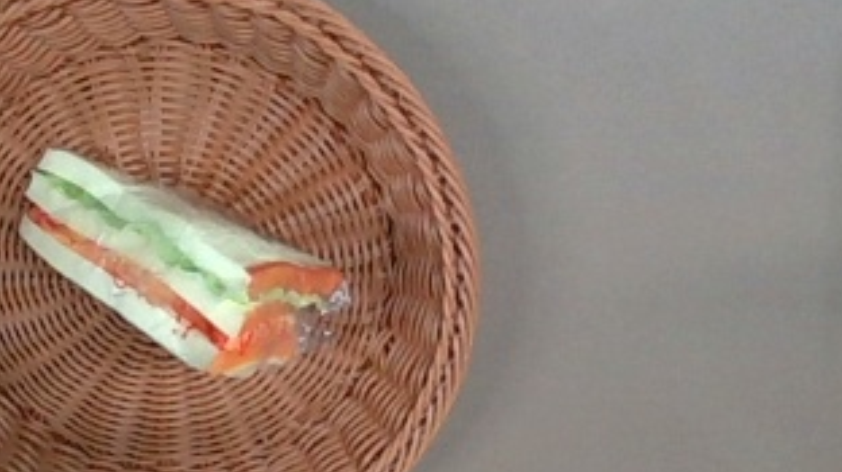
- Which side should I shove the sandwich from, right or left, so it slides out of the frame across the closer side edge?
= right
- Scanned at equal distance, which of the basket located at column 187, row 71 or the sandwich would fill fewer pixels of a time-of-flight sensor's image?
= the sandwich
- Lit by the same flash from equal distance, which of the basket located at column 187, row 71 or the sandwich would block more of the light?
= the basket
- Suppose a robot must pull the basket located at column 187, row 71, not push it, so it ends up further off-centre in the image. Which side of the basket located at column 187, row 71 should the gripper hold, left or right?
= left
